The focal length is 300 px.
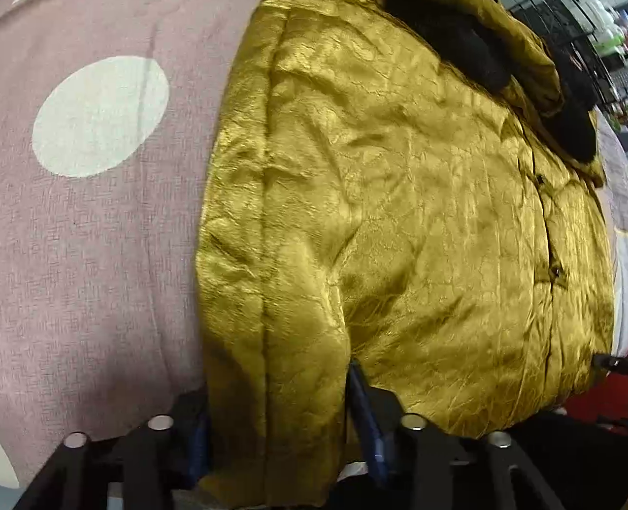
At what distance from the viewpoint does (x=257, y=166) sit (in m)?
0.105

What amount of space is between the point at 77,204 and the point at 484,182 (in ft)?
0.768

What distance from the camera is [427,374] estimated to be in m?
0.132

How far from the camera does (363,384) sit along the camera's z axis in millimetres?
95

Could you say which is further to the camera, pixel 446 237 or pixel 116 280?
pixel 446 237

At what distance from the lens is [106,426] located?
91mm

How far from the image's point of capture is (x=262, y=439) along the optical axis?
0.085m

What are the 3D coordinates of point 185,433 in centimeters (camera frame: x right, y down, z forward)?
(-3.5, 4.9, 6.7)

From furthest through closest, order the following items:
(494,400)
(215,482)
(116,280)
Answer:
(494,400) → (116,280) → (215,482)

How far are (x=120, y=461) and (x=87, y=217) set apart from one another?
0.328ft

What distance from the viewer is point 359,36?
5.75 inches

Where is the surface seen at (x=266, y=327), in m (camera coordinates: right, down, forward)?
(-0.015, 0.022, 0.091)

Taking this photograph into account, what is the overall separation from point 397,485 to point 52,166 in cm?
17.8

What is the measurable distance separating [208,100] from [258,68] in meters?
0.034

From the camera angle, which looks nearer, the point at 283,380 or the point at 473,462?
the point at 473,462

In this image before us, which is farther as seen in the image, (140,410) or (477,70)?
(477,70)

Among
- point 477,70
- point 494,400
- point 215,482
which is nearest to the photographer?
point 215,482

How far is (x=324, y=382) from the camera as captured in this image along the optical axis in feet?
0.302

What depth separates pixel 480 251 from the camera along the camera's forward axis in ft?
0.535

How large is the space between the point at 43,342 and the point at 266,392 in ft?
0.329

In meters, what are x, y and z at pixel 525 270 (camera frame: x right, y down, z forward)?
(0.154, 0.006, 0.180)

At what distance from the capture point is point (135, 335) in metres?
0.106

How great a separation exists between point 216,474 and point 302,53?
0.185 meters
